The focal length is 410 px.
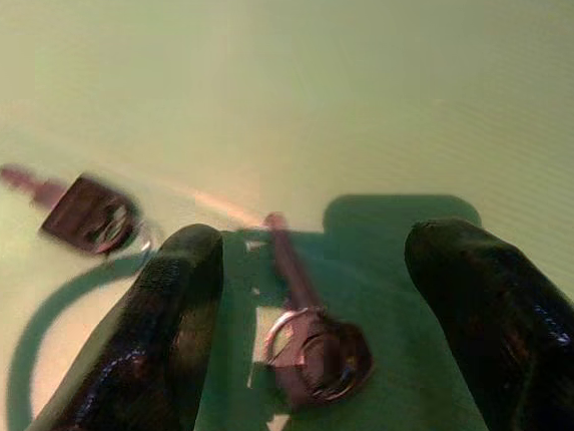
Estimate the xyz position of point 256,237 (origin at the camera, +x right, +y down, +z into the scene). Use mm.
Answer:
(-8, 6, 115)

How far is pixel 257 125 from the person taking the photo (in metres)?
0.125

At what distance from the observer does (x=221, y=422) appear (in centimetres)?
9.9

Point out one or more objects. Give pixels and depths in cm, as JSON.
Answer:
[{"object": "black-headed key", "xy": [310, 351], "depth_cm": 10.2}]

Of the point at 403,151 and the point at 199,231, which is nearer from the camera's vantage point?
the point at 199,231

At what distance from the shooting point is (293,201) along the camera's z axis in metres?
0.118

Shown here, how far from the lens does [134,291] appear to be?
0.072 metres

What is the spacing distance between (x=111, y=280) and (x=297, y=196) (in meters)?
0.055

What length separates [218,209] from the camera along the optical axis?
0.381ft

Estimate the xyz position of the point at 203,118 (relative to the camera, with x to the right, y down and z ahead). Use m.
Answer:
(-0.026, -0.030, 0.124)

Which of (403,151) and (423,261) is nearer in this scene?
(423,261)

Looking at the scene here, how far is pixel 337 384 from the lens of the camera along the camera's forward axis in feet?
0.326

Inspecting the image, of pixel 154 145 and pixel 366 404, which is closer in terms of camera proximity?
pixel 366 404

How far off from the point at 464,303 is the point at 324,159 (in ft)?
0.197

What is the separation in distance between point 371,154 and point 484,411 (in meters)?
0.074

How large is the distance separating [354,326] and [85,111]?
10.1 cm

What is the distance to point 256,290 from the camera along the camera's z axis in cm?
11.0

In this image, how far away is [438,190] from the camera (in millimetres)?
121
